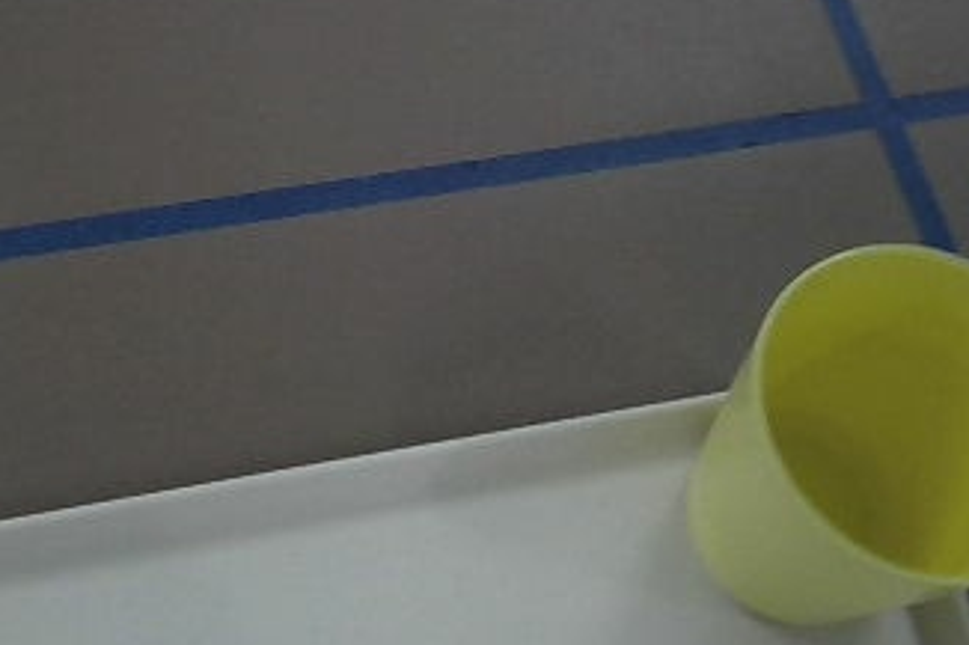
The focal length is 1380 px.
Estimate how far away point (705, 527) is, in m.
0.359
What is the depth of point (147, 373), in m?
0.376
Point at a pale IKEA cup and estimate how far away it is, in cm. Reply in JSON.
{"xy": [899, 450], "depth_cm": 35.6}
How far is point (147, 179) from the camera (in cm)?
40.4
